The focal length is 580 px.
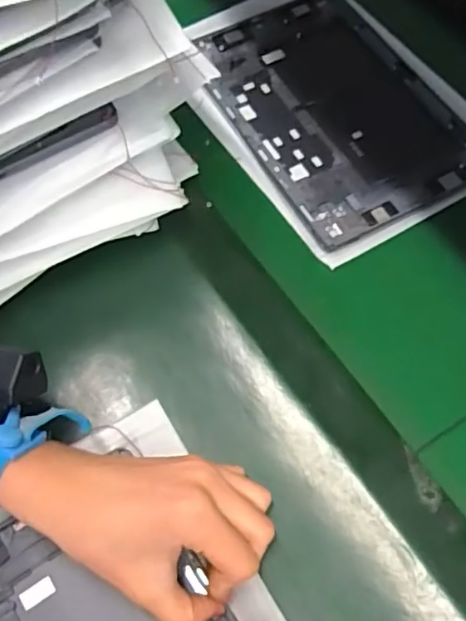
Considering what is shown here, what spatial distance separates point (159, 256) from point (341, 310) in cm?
14.0

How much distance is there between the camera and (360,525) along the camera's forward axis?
348mm

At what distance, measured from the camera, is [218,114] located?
0.513 metres

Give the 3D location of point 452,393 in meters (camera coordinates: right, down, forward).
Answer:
(0.148, 0.057, 0.395)

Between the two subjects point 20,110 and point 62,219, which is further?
point 62,219

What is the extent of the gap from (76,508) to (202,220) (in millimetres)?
233

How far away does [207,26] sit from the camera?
55.8 centimetres

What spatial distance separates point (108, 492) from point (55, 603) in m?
0.097

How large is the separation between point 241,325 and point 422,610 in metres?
0.213

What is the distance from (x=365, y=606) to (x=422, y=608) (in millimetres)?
32

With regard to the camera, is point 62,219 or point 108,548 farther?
point 62,219

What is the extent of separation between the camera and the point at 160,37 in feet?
1.140

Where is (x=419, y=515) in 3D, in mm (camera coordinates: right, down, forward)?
(114, 127, 349)

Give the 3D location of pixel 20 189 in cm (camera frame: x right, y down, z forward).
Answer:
(-14.2, -7.9, 38.5)

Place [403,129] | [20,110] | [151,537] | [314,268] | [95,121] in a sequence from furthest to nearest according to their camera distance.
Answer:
[403,129], [314,268], [95,121], [20,110], [151,537]

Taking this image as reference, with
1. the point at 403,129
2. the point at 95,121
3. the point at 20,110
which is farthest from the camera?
the point at 403,129

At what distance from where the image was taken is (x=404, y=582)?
0.332 m

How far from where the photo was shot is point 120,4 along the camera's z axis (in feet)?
1.139

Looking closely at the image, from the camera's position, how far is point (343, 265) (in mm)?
446

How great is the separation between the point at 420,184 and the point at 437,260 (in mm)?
71

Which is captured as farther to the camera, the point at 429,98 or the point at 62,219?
the point at 429,98

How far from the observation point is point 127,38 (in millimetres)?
346

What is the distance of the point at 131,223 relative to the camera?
414mm
